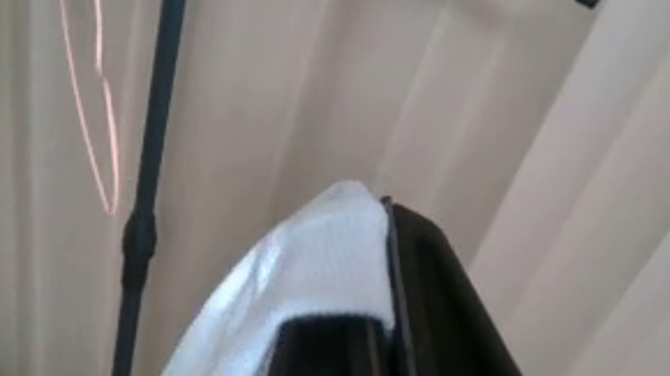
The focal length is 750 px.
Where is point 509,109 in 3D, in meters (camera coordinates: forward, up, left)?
(0.832, 0.083, -0.188)

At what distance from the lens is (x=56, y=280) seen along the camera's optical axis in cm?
112.4

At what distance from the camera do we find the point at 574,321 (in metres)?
0.96

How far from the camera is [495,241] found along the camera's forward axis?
910 millimetres

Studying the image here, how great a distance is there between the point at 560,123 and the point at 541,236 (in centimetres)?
15.3

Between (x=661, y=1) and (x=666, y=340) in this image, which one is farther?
(x=666, y=340)

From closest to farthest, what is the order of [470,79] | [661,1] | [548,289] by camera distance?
[661,1] → [470,79] → [548,289]

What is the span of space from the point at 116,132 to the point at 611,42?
24.01 inches

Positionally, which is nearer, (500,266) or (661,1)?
(661,1)

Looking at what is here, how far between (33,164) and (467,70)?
0.57 metres

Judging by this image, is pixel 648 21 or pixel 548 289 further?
pixel 548 289

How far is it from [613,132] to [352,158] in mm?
292

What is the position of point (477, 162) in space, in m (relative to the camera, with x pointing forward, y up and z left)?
(0.879, 0.028, -0.163)

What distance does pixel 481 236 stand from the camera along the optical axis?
0.91 metres

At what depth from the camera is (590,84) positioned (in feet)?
2.57

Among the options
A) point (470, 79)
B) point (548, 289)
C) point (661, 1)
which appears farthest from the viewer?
point (548, 289)

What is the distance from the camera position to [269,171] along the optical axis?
0.99m

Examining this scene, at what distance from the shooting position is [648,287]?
907 mm

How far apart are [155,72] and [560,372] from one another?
2.248 ft

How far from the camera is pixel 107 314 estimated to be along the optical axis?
1.22 metres

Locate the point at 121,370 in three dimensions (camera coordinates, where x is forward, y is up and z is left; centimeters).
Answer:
(86.7, -21.6, 25.2)

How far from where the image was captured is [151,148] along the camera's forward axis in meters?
0.69

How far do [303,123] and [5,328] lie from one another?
69.5cm
